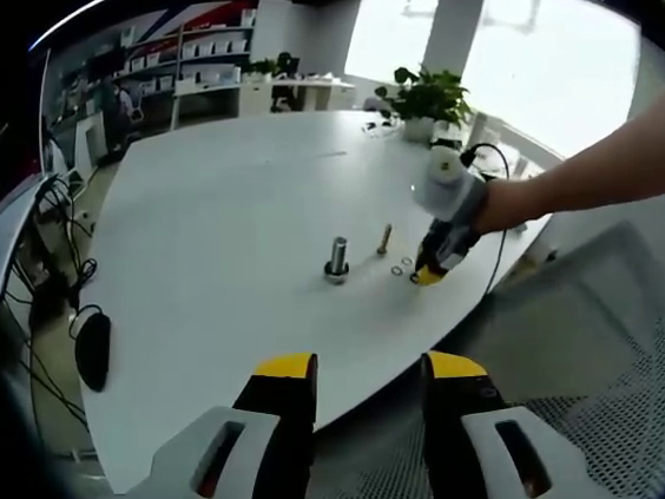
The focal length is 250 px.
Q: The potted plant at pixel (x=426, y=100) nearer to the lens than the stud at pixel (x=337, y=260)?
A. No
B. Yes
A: A.
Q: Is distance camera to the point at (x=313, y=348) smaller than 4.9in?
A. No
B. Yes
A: A.
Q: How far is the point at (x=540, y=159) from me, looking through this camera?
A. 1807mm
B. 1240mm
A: A.
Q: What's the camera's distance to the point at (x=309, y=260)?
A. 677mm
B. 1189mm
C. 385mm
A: C.
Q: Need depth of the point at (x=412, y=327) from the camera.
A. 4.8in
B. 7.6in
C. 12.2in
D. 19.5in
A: C.
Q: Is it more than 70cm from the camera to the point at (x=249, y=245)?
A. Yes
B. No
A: B.
